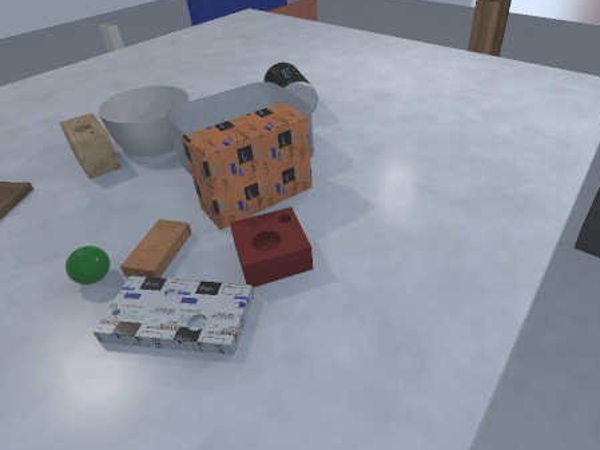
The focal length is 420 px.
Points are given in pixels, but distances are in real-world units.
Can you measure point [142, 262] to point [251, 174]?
Approx. 161 millimeters.
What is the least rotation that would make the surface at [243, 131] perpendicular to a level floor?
Approx. 89°.
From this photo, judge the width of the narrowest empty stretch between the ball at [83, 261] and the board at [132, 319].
Approx. 30 millimeters.
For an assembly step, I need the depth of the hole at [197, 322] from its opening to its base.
Approx. 5 millimeters.
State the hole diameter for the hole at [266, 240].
Approx. 33 millimeters.
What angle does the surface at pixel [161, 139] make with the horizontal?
Approx. 76°.
